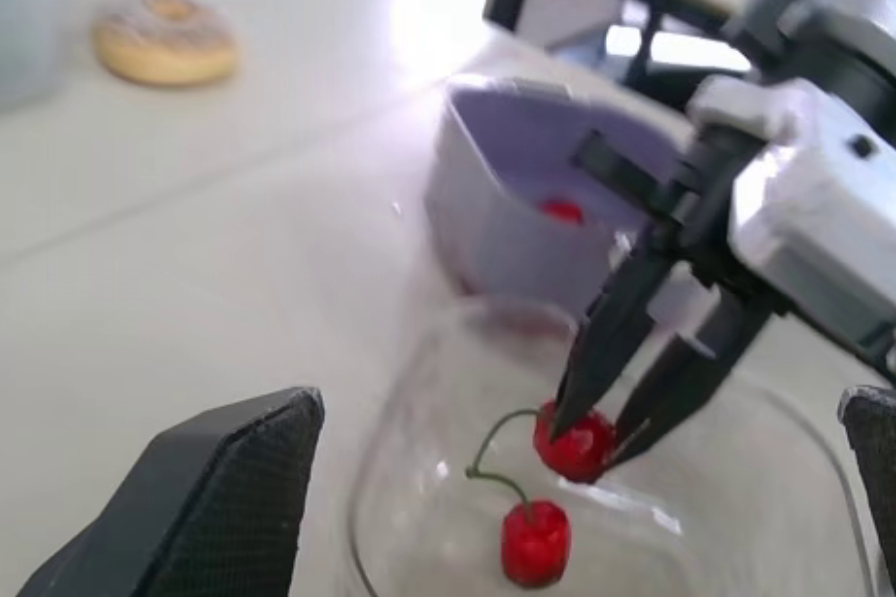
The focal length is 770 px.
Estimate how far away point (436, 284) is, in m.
0.399
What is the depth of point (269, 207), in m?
0.408
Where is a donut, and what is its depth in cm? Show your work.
Position in the image: (166, 39)
Edge pixels: (94, 39), (234, 39)
Span in pixels = 234 − 94 = 140 px
Real span ≈ 8.3 cm
Depth = focal length × real span ÷ span in pixels = 770 × 8.3 ÷ 140 = 45.7 cm
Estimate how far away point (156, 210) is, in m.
0.375
